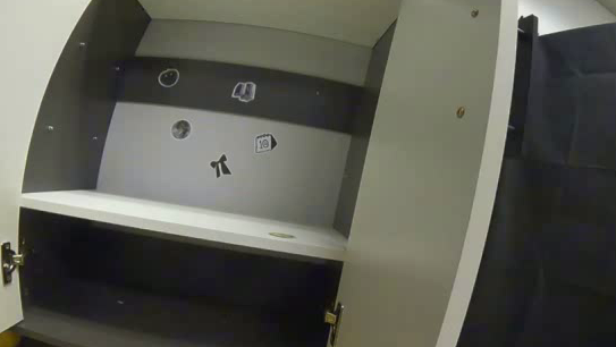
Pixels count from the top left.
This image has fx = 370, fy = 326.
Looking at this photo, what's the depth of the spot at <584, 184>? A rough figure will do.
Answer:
Depth: 86 centimeters.
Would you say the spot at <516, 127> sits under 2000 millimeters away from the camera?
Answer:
yes
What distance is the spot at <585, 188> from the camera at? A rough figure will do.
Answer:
85 centimeters or so.
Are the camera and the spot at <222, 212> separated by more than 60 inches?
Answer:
no
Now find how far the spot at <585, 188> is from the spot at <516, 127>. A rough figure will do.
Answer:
Just about 41 centimeters.
